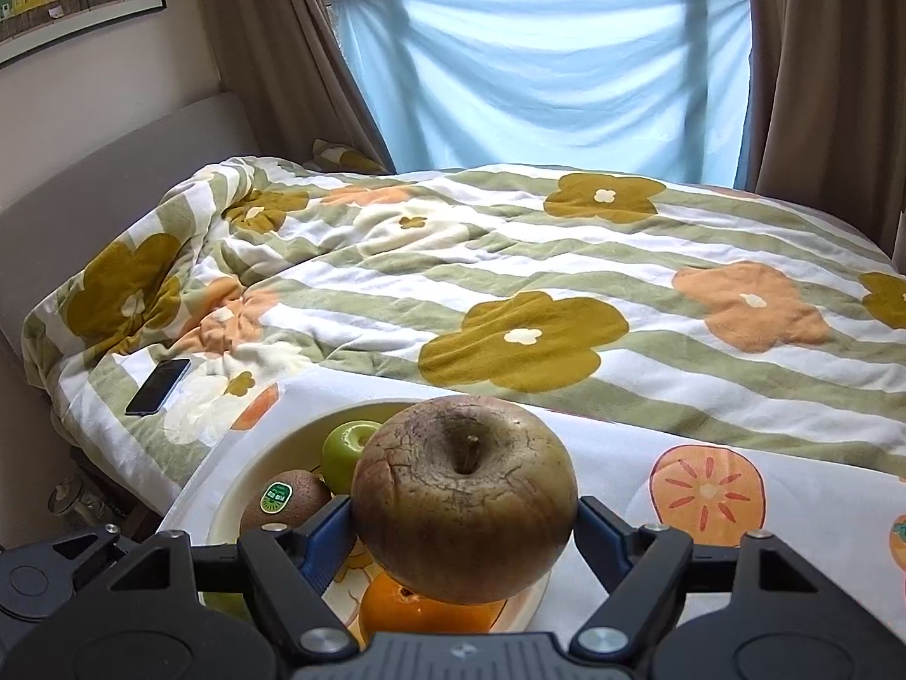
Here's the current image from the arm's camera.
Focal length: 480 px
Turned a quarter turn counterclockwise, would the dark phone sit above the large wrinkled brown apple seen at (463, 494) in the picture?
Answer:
No.
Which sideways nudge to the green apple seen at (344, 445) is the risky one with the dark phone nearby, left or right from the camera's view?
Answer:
Left.
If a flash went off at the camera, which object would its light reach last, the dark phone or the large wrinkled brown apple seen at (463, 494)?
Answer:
The dark phone.
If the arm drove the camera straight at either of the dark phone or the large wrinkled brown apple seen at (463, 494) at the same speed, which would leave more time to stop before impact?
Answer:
The dark phone.
